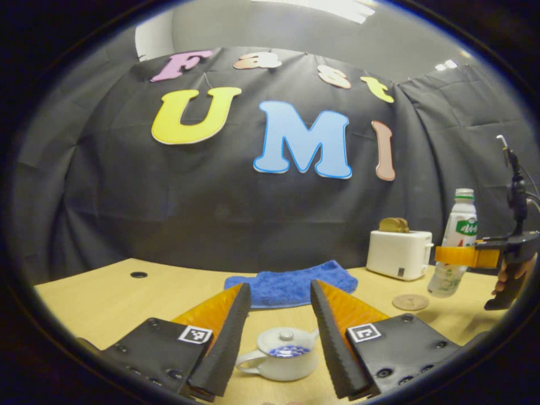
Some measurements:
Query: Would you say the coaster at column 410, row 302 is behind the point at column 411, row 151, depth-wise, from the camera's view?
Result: No.
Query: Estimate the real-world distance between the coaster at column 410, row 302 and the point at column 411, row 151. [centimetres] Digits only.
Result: 85.5
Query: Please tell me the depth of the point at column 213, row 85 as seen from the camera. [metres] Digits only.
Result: 0.625
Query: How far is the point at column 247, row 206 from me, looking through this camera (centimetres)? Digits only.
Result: 61.0
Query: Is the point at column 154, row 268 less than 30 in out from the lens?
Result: Yes.
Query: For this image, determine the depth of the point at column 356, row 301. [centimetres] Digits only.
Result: 9.3
